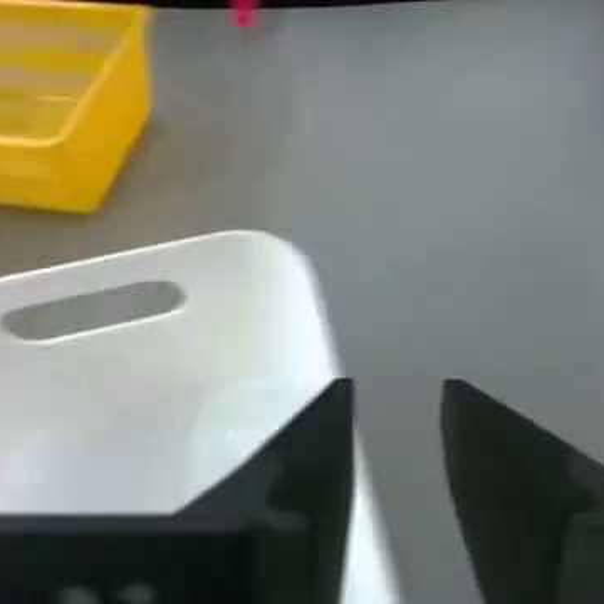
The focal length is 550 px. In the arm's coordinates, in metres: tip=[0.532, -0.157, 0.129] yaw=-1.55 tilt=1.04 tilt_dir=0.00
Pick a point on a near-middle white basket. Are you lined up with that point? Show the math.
Near-middle white basket: pixel (78, 418)
Where the gripper would land if it went straight down: (373, 549)
Offset right in the image ~ -0.113 m
Offset up in the image ~ 0.044 m
Image right, in the arm's axes = (cos(yaw), sin(yaw)) = (cos(-1.55), sin(-1.55)) = (0.021, -1.000)
Image up, in the arm's axes = (-sin(yaw), cos(yaw)) = (1.000, 0.021)
Move = offset right * image right + offset up * image up = -0.113 * (0.021, -1.000) + 0.044 * (1.000, 0.021) = (0.042, 0.114) m
Goal = tip + move = (0.532, -0.157) + (0.042, 0.114) = (0.574, -0.043) m
Length of the move = sqrt(0.042**2 + 0.114**2) = 0.121 m
Lined up (within 0.02 m)? 0.121 >= 0.02, so no
